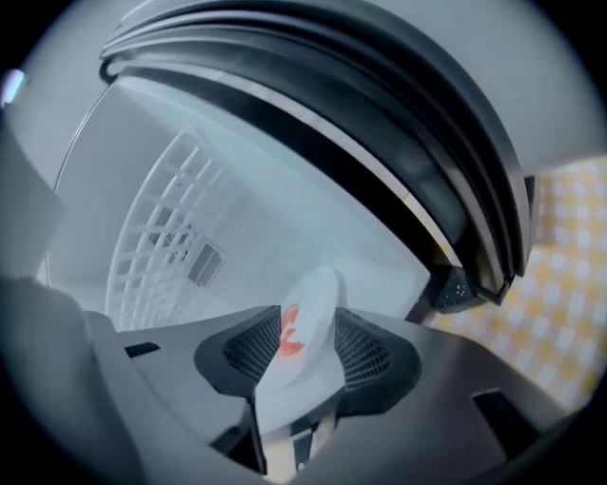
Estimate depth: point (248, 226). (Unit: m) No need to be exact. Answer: That's 0.26 meters.
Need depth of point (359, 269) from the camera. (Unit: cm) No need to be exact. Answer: Roughly 13 centimeters.
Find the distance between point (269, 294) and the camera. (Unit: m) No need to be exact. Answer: I'd say 0.27 meters.
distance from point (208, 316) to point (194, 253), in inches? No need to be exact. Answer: Estimated: 5 inches.
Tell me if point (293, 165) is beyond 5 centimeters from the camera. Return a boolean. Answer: True
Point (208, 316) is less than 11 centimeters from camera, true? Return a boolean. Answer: False
